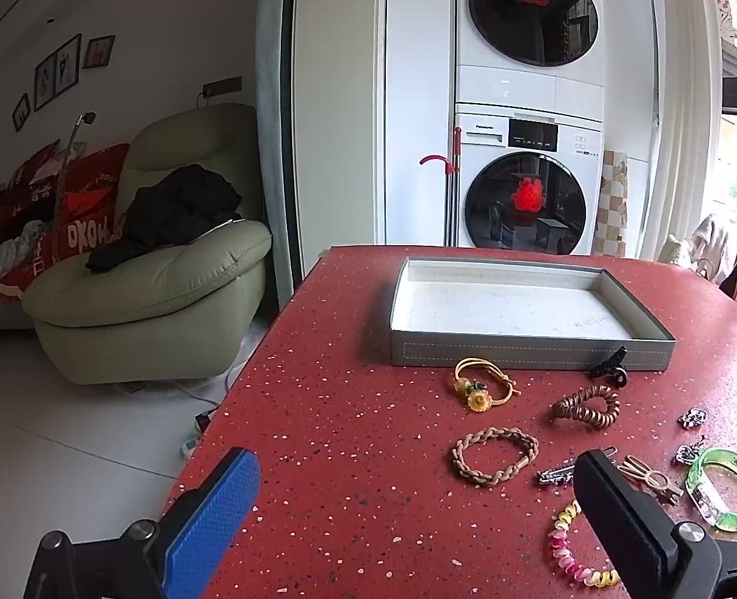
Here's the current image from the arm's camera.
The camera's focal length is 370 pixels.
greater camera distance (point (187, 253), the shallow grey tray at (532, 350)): Point (187, 253).
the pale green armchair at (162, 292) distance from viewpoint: 94cm.
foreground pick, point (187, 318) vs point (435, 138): Point (187, 318).
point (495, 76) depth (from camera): 115cm.
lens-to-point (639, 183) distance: 132cm.
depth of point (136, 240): 109cm.
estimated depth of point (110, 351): 100cm.
